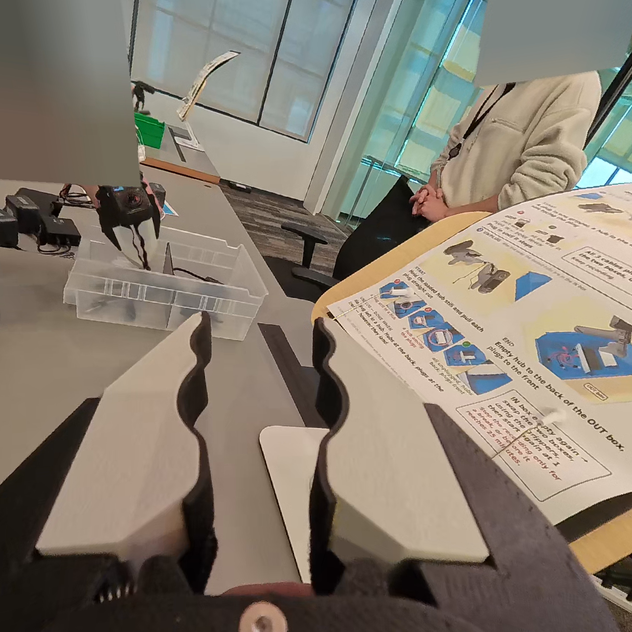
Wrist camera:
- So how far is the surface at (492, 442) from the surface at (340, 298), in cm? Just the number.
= 23.2
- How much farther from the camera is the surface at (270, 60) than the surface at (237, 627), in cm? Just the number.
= 482.3
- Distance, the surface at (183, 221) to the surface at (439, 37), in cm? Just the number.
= 515.1
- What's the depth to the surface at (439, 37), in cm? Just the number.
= 519.4
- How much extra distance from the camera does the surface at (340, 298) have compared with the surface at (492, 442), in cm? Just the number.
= 18.1
